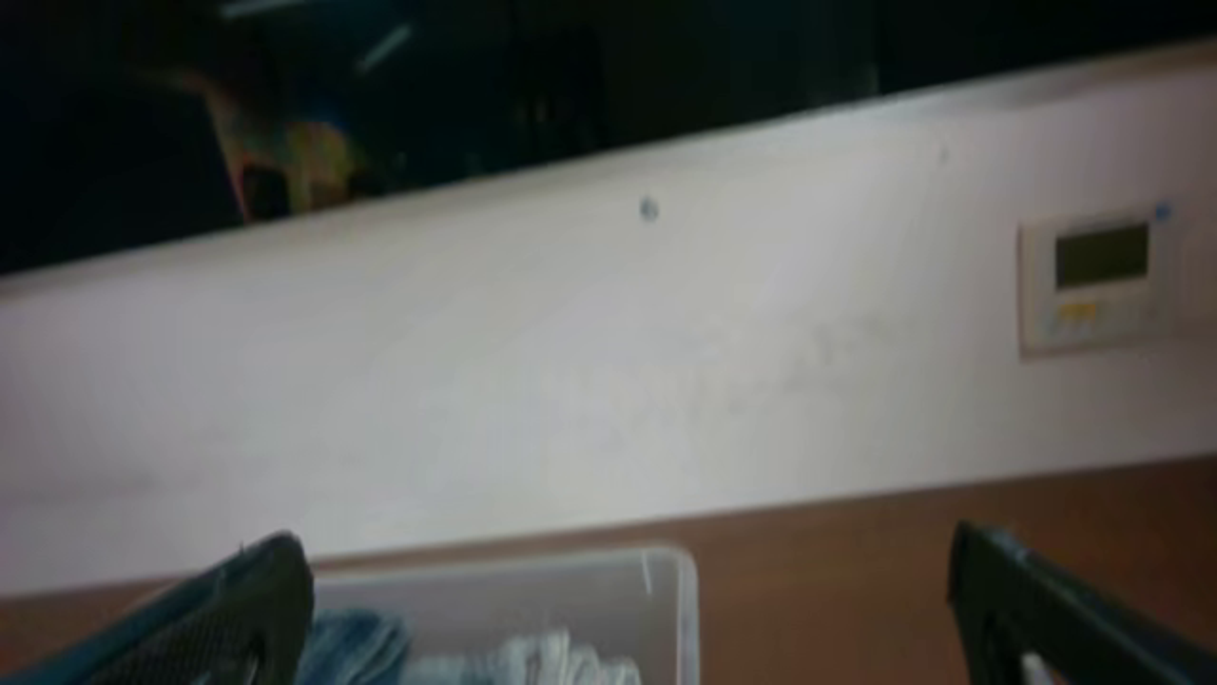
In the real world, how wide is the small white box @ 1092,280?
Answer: 13.6 cm
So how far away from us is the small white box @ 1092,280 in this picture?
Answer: 56.2 cm
